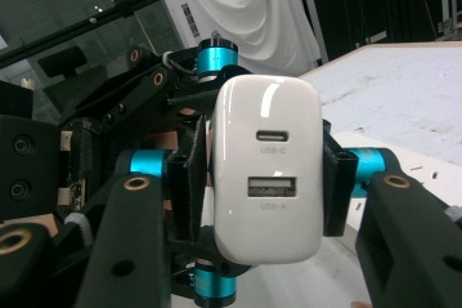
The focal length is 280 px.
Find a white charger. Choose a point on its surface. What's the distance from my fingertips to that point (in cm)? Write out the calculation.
Where the fingertips would meet: pixel (250, 169), depth ≈ 11.2 cm
White charger: pixel (268, 112), depth ≈ 7.2 cm
Forward = object depth − fingertip depth = 7.2 − 11.2 = -4.0 cm
Right of the fingertips ≈ 0.1 cm
Down from the fingertips ≈ -1.7 cm
Straight-line distance = √(forward² + right² + down²) = √((-4.0)² + 0.1² + (-1.7)²) = 4.3 cm
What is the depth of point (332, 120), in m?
0.385
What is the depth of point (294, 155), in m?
0.073
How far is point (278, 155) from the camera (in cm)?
7.2
